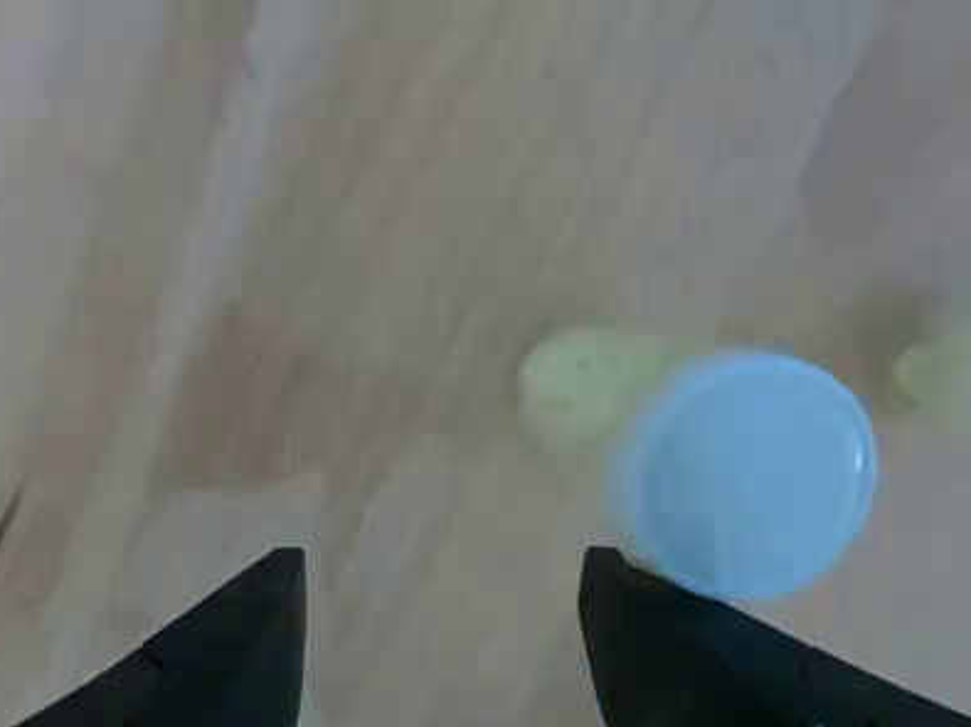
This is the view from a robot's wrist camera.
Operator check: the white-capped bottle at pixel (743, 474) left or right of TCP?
right
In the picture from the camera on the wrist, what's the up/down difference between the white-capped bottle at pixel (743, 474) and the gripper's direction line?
up 0.023 m
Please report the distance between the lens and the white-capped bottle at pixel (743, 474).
0.087 m
